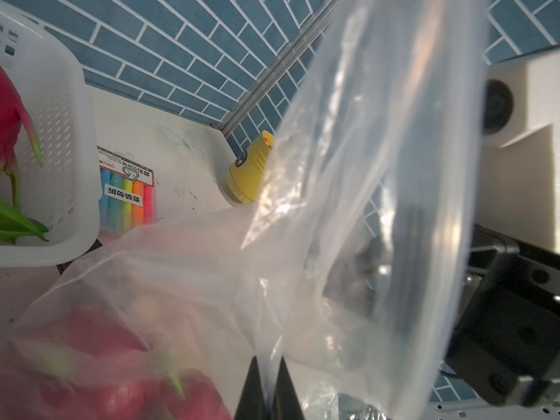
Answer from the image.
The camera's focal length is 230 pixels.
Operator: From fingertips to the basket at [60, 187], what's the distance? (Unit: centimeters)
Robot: Roughly 24.1 centimeters.
